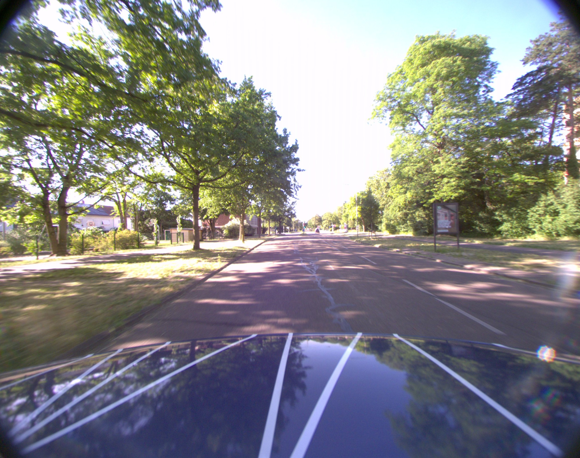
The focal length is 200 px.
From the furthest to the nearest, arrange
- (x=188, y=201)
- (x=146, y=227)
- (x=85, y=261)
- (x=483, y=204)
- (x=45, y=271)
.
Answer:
(x=146, y=227), (x=188, y=201), (x=483, y=204), (x=85, y=261), (x=45, y=271)

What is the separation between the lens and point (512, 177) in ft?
62.7

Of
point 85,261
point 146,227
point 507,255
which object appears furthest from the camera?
point 146,227

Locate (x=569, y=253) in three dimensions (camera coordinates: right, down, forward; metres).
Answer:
(14.18, 1.15, 10.36)

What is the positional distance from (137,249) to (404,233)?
36.4 meters

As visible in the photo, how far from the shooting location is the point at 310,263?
383 inches

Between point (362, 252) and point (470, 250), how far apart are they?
6300mm

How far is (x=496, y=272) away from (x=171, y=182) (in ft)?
62.7

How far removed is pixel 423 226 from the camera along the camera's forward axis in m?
28.0

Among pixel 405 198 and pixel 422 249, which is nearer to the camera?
pixel 422 249

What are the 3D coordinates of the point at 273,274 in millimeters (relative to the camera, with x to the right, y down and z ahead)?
(-667, 1617, 7622)

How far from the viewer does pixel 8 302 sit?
4885mm

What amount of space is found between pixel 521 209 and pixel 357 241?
48.0 ft

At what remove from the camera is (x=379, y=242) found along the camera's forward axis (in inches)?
801

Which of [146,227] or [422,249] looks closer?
[422,249]

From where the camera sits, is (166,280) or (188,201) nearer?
(166,280)

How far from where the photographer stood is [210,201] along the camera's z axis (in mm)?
23205

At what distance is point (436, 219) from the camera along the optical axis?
41.7 feet

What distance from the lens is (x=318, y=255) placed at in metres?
12.5

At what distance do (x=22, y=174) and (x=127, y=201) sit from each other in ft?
94.3

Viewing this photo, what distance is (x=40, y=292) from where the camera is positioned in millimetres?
5786

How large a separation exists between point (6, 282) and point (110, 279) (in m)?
3.78

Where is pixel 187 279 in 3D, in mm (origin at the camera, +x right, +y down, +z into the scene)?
(-3676, 1702, 7213)
